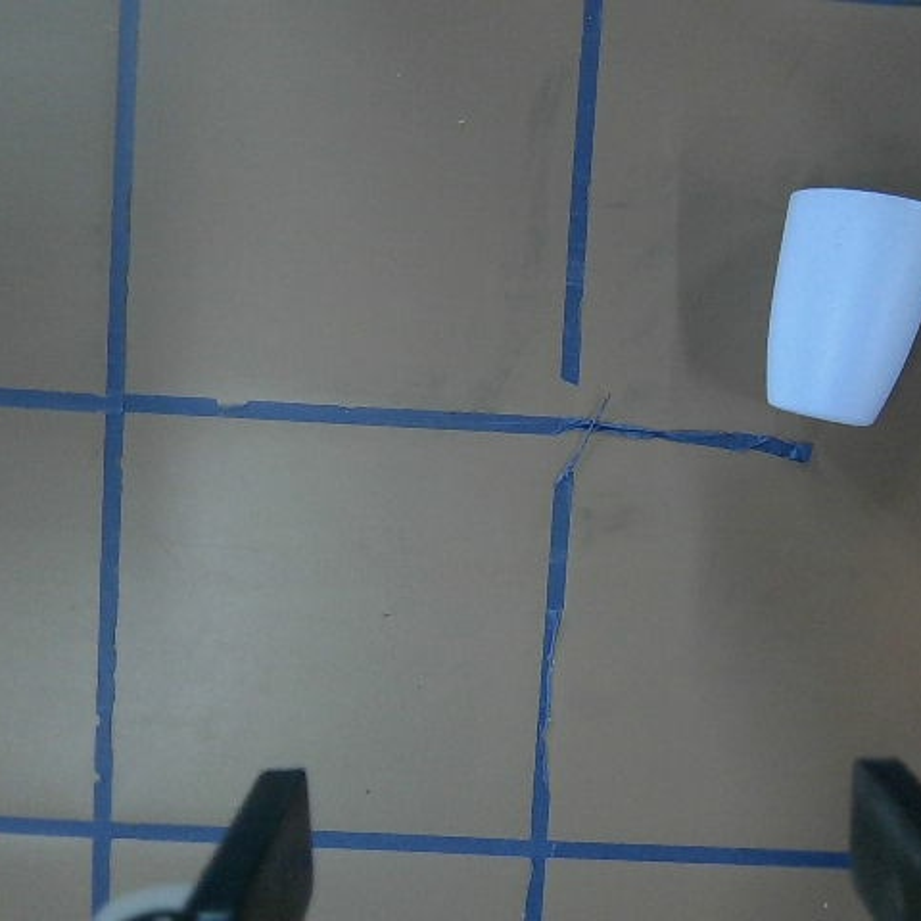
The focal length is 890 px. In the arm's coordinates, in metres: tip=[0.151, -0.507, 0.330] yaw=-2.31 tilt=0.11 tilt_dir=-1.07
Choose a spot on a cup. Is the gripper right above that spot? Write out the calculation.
Cup: pixel (860, 258)
Going straight down, the gripper lands at: (516, 568)
Gap right in the picture ≈ 0.163 m
Gap up in the picture ≈ 0.150 m
Picture right, in the arm's axes = (cos(yaw), sin(yaw)) = (cos(-2.31), sin(-2.31)) = (-0.674, -0.739)
Picture up, in the arm's axes = (-sin(yaw), cos(yaw)) = (0.739, -0.674)
Move = gap right * picture right + gap up * picture up = 0.163 * (-0.674, -0.739) + 0.150 * (0.739, -0.674) = (0.001, -0.222) m
Goal = tip + move = (0.151, -0.507) + (0.001, -0.222) = (0.152, -0.729) m
Length of the move = sqrt(0.001^2 + (-0.222)^2) = 0.222 m
Lined up (within 0.02 m)? 0.222 >= 0.02, so no
